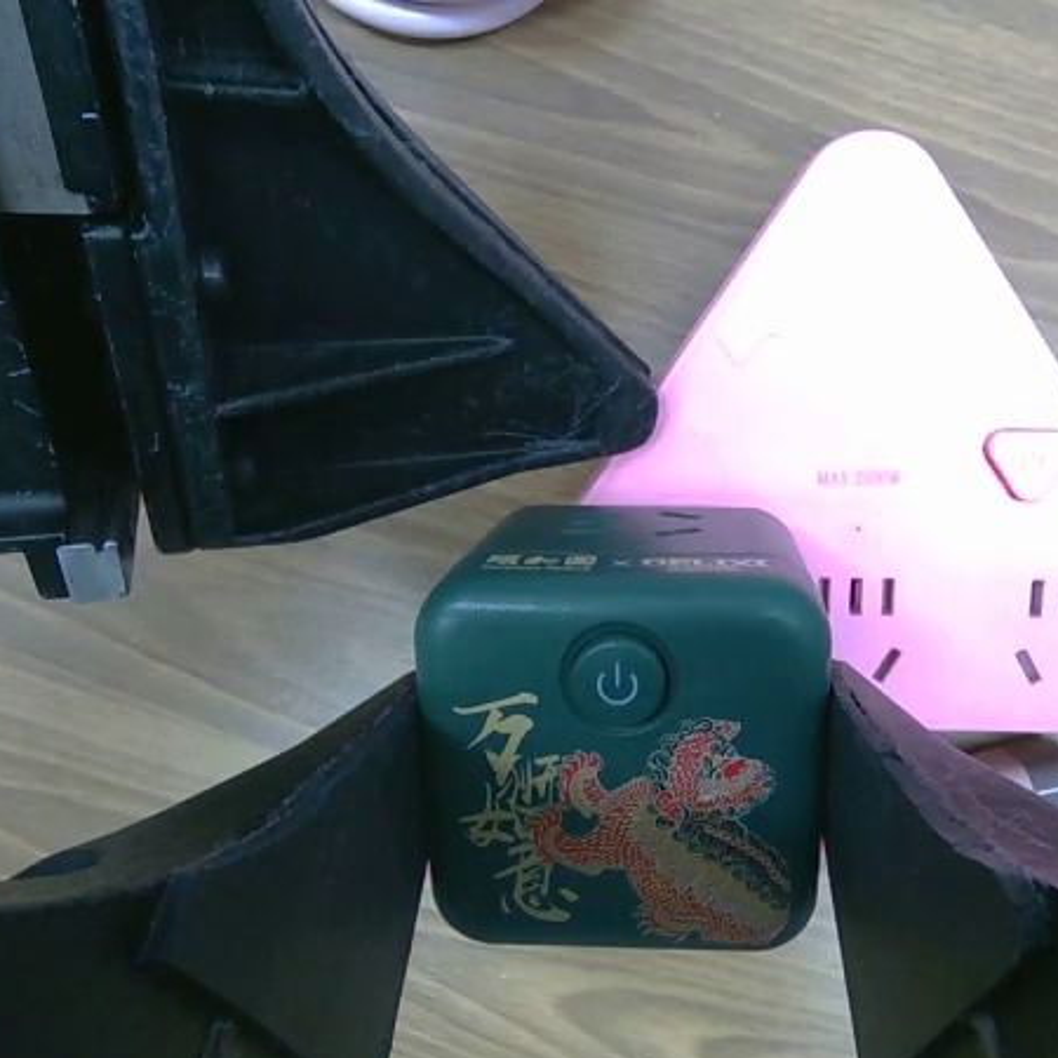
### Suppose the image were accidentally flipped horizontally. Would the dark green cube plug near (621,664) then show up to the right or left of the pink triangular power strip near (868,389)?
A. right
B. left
A. right

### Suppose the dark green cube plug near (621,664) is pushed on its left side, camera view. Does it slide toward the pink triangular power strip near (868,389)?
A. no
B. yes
B. yes

